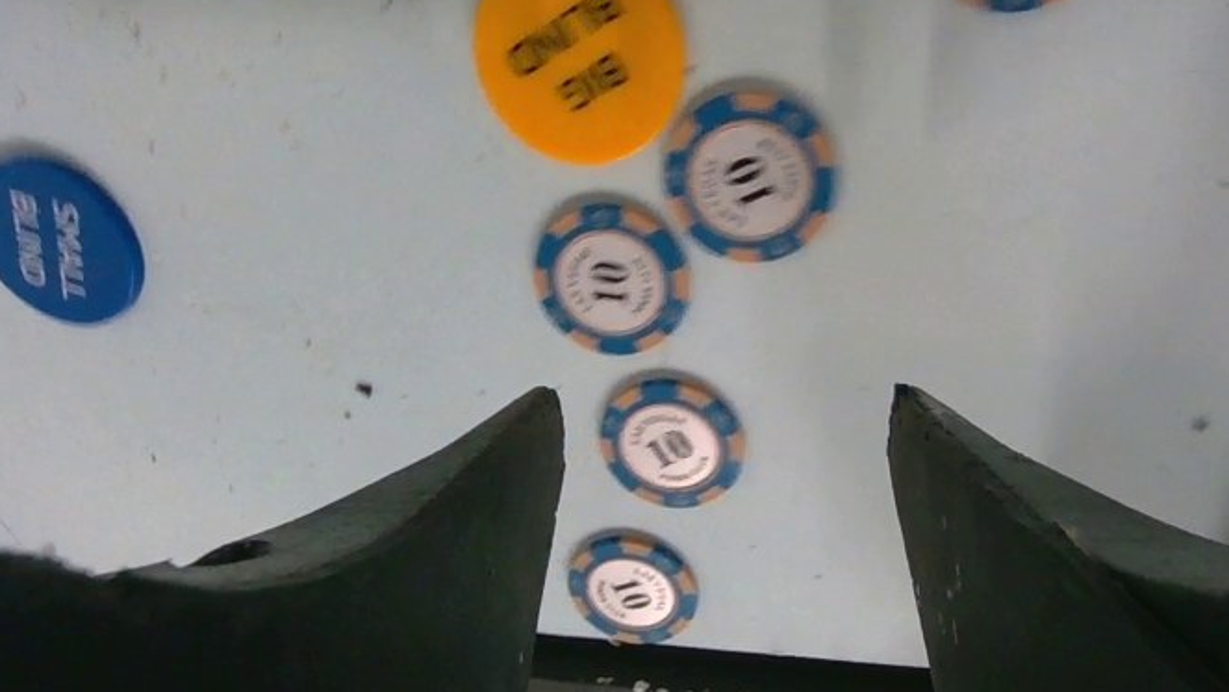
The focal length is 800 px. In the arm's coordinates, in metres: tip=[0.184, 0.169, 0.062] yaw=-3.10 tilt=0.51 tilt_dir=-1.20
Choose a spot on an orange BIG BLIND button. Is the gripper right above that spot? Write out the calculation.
Orange BIG BLIND button: pixel (581, 58)
Spot straight below the gripper: (764, 298)
Gap right in the picture ≈ -0.041 m
Gap up in the picture ≈ 0.057 m
Picture right, in the arm's axes = (cos(yaw), sin(yaw)) = (cos(-3.10), sin(-3.10)) = (-0.999, -0.042)
Picture up, in the arm's axes = (-sin(yaw), cos(yaw)) = (0.042, -0.999)
Move = gap right × picture right + gap up × picture up = -0.041 × (-0.999, -0.042) + 0.057 × (0.042, -0.999) = (0.043, -0.055) m
New position = tip + move = (0.184, 0.169) + (0.043, -0.055) = (0.227, 0.114) m
Length of the move = √(0.043² + (-0.055)²) = 0.070 m
Lined up (within 0.02 m)? 0.070 ≥ 0.02, so no
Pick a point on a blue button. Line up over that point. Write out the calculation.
Blue button: pixel (52, 229)
Spot straight below the gripper: (764, 298)
Gap right in the picture ≈ -0.196 m
Gap up in the picture ≈ 0.010 m
Picture right, in the arm's axes = (cos(yaw), sin(yaw)) = (cos(-3.10), sin(-3.10)) = (-0.999, -0.042)
Picture up, in the arm's axes = (-sin(yaw), cos(yaw)) = (0.042, -0.999)
Move = gap right × picture right + gap up × picture up = -0.196 × (-0.999, -0.042) + 0.010 × (0.042, -0.999) = (0.196, -0.002) m
New position = tip + move = (0.184, 0.169) + (0.196, -0.002) = (0.380, 0.167) m
Length of the move = √(0.196² + (-0.002)²) = 0.196 m
Lined up before the move (within 0.02 m)? 0.196 ≥ 0.02, so no
